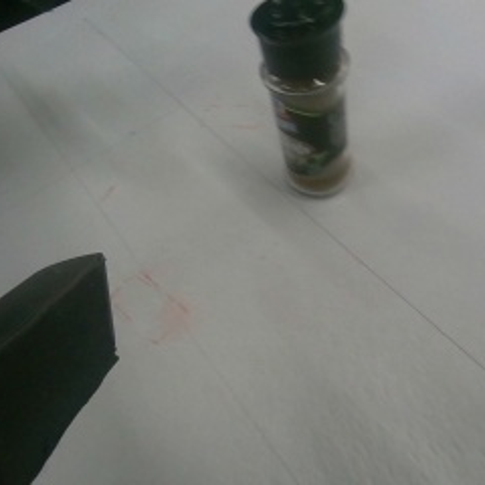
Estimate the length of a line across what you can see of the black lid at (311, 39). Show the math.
Real size ≈ 3.4 cm
Edges: (259, 39), (340, 39)
Apparent size = 340 - 259 = 81 px
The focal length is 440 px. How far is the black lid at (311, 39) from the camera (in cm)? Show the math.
Distance = focal length * real size / apparent size = 440 * 3.4 / 81 = 18.5 cm
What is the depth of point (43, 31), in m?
0.422
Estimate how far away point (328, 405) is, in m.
0.194
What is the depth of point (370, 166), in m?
0.269
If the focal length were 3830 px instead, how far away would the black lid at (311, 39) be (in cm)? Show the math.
Distance = focal length * real size / apparent size = 3830 * 3.4 / 81 = 160.8 cm
